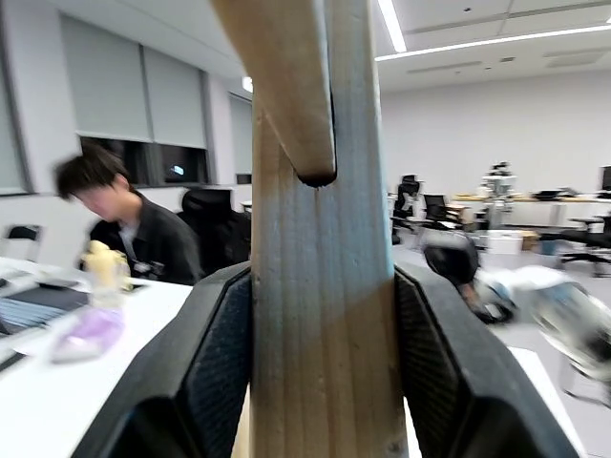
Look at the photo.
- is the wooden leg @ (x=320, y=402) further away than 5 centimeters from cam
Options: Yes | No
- Yes
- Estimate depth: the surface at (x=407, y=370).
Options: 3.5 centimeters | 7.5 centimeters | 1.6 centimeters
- 7.5 centimeters
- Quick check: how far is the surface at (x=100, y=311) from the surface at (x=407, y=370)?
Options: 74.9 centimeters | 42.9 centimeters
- 74.9 centimeters
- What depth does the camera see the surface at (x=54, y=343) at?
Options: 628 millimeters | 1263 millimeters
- 628 millimeters
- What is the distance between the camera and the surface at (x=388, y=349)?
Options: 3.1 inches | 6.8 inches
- 3.1 inches
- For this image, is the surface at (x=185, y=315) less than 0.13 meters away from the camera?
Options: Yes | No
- Yes
